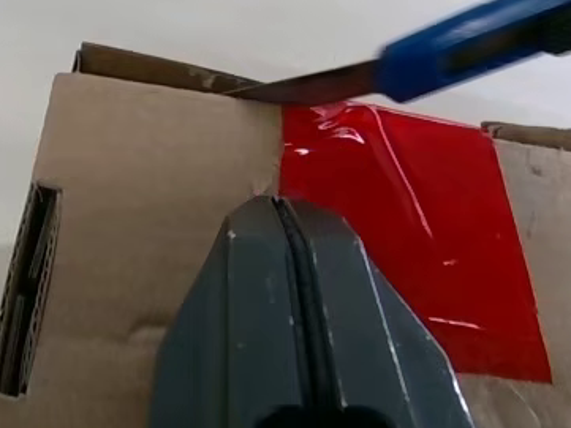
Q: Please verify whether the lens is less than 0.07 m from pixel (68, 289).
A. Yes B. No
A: B
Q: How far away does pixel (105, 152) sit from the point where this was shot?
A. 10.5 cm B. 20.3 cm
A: A
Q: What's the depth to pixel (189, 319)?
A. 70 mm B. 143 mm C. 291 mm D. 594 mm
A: A
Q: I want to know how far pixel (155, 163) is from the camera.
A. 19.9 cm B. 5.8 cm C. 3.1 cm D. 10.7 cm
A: D
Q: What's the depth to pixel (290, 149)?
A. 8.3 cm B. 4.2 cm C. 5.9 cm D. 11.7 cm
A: D
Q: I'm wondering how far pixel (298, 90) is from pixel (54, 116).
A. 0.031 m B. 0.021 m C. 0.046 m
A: C
